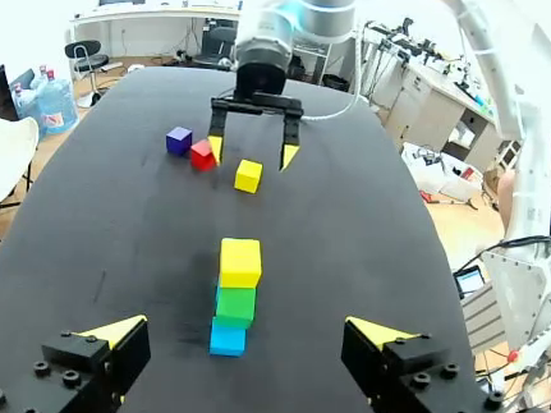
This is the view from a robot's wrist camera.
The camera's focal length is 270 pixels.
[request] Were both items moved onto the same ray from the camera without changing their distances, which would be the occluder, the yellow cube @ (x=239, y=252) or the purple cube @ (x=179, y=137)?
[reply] the yellow cube
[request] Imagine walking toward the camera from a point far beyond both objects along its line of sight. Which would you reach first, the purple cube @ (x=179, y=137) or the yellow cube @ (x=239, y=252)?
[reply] the purple cube
